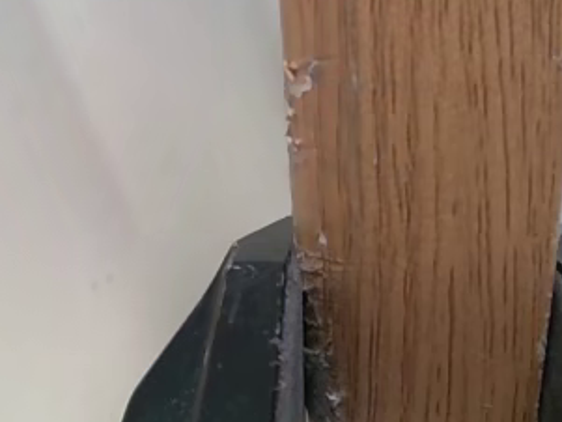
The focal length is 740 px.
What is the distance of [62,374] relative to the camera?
19.9 cm

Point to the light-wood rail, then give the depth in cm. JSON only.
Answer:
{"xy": [435, 36], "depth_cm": 6.8}

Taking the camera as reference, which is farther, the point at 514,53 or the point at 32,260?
the point at 32,260

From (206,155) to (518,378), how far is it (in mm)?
245

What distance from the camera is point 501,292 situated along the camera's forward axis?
0.073 m

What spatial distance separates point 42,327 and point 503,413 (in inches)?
5.81

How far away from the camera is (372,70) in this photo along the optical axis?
70mm

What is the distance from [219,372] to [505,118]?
0.036m

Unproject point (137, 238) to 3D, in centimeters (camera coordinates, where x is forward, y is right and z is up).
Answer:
(25.1, -4.7, -0.9)

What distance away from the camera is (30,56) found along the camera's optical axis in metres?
0.226

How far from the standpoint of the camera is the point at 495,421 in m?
0.080

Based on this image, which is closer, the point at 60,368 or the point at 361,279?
the point at 361,279

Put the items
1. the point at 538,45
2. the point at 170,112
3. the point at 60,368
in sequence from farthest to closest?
1. the point at 170,112
2. the point at 60,368
3. the point at 538,45

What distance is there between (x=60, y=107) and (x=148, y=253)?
0.183 ft

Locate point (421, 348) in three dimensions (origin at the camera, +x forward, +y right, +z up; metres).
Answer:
(0.078, 0.015, -0.015)

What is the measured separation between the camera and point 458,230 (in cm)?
7.2

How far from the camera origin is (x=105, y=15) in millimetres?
269

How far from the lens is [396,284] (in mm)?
76
